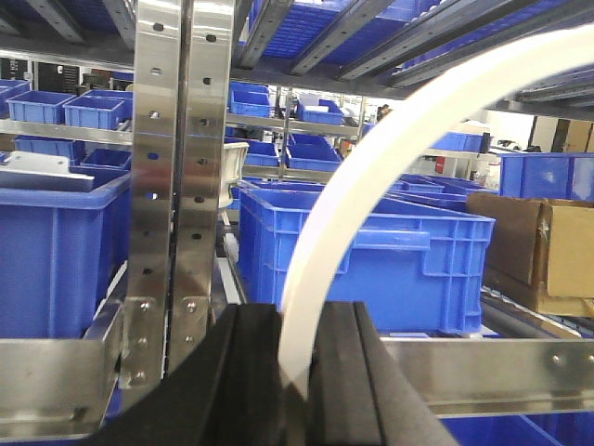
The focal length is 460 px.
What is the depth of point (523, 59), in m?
0.091
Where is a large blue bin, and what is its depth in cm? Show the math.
Location: (65, 239)
Endpoints: (65, 192), (65, 337)
Apparent size = 337 − 192 = 145 px
Real size ≈ 14.8 cm
Depth = focal length × real size ÷ apparent size = 460 × 14.8 ÷ 145 = 47.0 cm
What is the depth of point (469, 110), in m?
0.089
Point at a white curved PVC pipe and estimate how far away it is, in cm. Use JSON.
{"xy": [484, 79], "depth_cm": 9.0}
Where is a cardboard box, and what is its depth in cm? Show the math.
Location: (541, 250)
Endpoints: (528, 307), (532, 200)
Apparent size = √((532 − 528)² + (307 − 200)²) = 107 px
Real size ≈ 16.8 cm
Depth = focal length × real size ÷ apparent size = 460 × 16.8 ÷ 107 = 72.2 cm
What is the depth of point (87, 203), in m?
0.431
